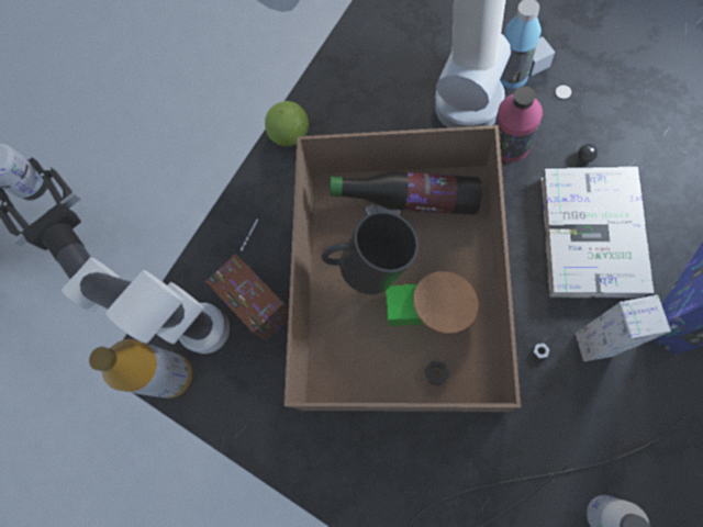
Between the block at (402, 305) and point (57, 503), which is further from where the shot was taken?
point (57, 503)
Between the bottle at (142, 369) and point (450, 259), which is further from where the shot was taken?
point (450, 259)
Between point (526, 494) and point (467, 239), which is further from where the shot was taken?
point (467, 239)
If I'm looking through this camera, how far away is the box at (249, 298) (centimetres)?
81.2 cm
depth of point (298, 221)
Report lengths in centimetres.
80.1 cm
